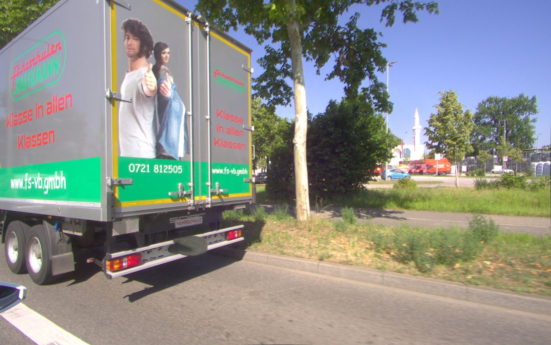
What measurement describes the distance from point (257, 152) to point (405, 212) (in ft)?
25.5

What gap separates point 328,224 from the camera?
7920 mm

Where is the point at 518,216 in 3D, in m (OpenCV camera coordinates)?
(7.97, 1.23, 9.25)

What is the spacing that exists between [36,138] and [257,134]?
3228mm

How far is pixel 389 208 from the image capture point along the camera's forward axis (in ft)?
38.0

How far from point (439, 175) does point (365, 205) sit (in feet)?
149

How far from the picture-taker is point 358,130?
13489 mm

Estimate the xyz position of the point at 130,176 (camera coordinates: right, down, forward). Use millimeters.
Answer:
(-1600, -9, 3097)

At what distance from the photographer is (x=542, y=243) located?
5.66 m

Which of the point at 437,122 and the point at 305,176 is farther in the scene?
the point at 437,122

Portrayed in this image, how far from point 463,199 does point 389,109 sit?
16.5 ft

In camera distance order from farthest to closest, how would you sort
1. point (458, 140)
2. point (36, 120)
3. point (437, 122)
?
point (437, 122) → point (458, 140) → point (36, 120)

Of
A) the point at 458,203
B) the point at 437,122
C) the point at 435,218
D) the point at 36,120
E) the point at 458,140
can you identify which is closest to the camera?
the point at 36,120

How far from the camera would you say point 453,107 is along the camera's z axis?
1779cm

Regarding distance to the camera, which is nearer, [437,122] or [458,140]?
[458,140]

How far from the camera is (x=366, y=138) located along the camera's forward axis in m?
14.8

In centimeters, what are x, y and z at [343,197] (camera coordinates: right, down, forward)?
(326, 90, 1355)

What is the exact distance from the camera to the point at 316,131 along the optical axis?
512 inches

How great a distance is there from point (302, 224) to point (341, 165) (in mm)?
7078

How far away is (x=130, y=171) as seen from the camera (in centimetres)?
309

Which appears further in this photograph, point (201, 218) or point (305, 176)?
point (305, 176)

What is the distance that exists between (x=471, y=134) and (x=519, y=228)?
12382 mm

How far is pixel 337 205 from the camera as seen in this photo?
1274cm
